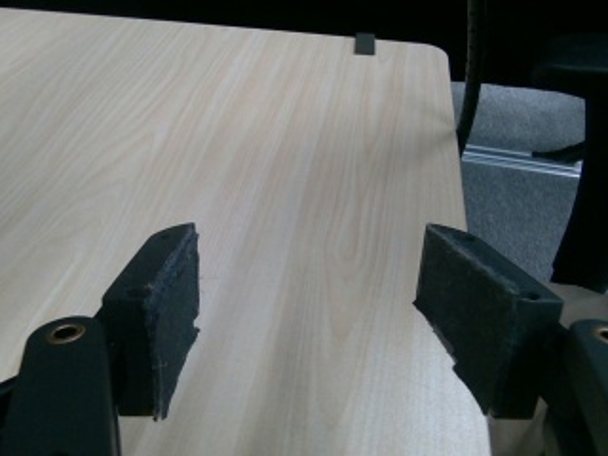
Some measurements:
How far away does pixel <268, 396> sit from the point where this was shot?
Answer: approximately 192 millimeters
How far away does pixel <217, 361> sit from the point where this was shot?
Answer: approximately 201 millimeters
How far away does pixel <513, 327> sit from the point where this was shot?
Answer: approximately 74 millimeters
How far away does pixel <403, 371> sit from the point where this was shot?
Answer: approximately 203 millimeters
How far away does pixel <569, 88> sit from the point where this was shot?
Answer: approximately 336 millimeters
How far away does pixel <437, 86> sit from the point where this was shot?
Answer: approximately 390 millimeters
